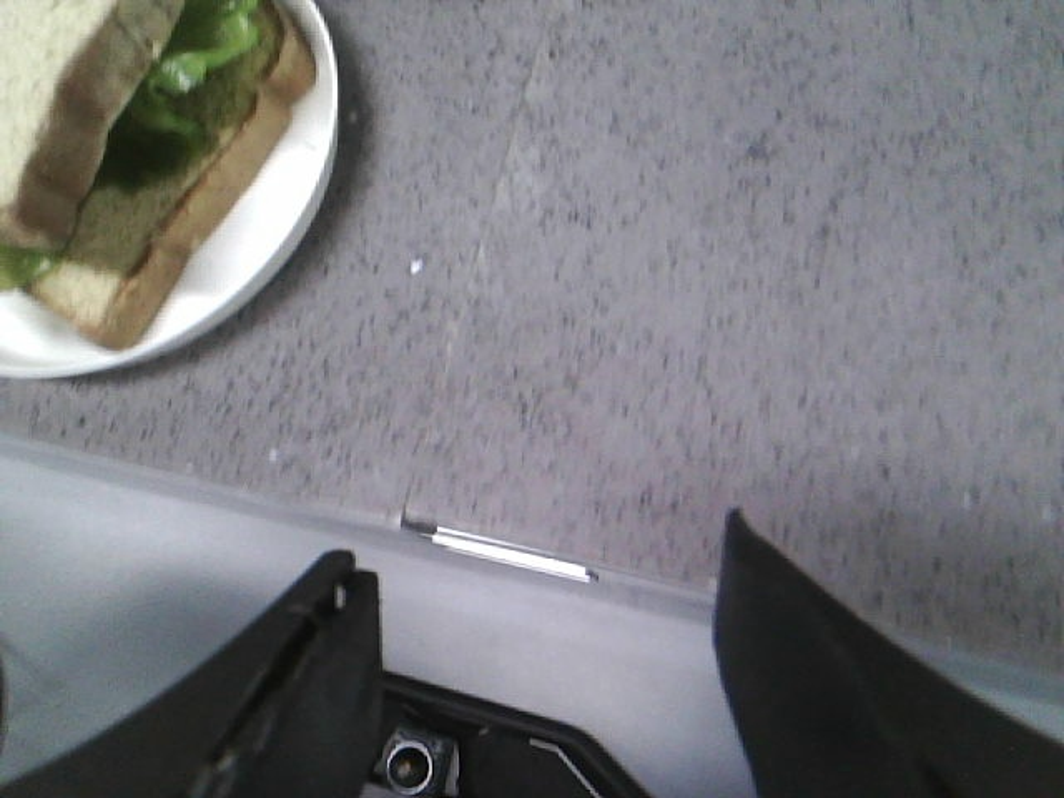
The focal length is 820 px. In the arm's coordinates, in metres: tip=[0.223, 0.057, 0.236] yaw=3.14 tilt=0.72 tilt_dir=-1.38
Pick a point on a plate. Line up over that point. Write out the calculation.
Plate: pixel (253, 241)
Where the gripper would land: (623, 639)
Offset right in the image ≈ -0.119 m
Offset up in the image ≈ 0.135 m
Image right, in the arm's axes = (cos(yaw), sin(yaw)) = (cos(3.14), sin(3.14)) = (-1.000, 0.002)
Image up, in the arm's axes = (-sin(yaw), cos(yaw)) = (-0.002, -1.000)
Move = offset right · image right + offset up · image up = -0.119 · (-1.000, 0.002) + 0.135 · (-0.002, -1.000) = (0.119, -0.135) m
Goal = tip + move = (0.223, 0.057) + (0.119, -0.135) = (0.342, -0.078) m
Length of the move = √(0.119² + (-0.135)²) = 0.180 m
Lined up before the move (within 0.02 m)? 0.180 ≥ 0.02, so no
